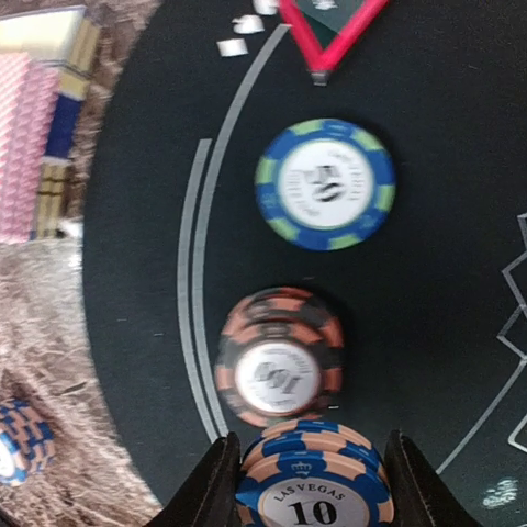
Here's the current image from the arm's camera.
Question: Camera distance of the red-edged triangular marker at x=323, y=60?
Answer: 12 cm

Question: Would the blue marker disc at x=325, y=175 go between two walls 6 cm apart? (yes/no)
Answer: yes

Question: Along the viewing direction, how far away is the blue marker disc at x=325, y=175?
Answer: 11 cm

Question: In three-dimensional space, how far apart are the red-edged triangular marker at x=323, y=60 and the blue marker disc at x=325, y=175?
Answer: 4 cm

